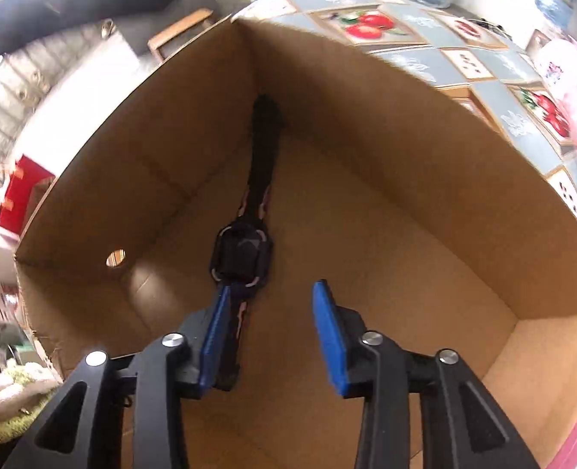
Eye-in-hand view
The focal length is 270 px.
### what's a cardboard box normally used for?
It's normally used for storing or shipping things.

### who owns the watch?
Can't tell who owns it from the photo.

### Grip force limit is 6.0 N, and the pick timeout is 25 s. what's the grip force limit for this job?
6.0 N

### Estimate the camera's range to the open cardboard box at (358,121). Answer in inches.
5.9 in.

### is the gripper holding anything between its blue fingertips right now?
No, it's empty.

